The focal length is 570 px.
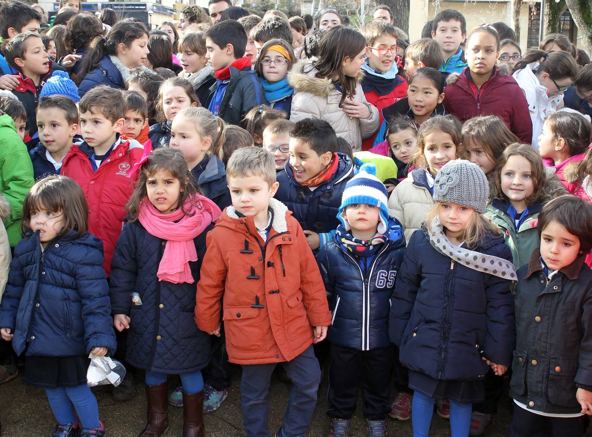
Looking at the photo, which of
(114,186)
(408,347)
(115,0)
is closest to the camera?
(408,347)

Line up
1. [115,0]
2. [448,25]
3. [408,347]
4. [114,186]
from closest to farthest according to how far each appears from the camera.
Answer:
[408,347] → [114,186] → [448,25] → [115,0]

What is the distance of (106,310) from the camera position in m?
3.36

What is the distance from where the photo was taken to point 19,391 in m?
4.09

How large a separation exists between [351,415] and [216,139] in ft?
6.98

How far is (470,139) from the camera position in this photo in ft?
13.5

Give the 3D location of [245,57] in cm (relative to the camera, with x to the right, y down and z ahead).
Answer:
(-48, -154, 544)

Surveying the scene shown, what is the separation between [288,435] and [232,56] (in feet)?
11.6

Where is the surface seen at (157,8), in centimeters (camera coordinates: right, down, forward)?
(-657, -997, 2692)

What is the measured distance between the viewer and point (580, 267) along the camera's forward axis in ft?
9.75

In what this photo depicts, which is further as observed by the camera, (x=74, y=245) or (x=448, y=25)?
(x=448, y=25)

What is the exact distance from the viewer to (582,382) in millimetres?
2811

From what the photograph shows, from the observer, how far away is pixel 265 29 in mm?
6141

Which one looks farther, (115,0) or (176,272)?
(115,0)

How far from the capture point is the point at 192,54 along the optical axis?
6.11 metres

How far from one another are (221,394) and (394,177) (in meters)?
2.06

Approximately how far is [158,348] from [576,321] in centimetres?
235

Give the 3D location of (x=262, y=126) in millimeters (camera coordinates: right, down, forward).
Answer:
(-285, -767, 4750)

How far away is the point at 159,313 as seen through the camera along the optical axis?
3.45 meters

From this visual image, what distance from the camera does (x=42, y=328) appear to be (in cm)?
333

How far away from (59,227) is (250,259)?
1.19 metres

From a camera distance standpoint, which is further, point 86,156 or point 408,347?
point 86,156

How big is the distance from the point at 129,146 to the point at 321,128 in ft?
4.46
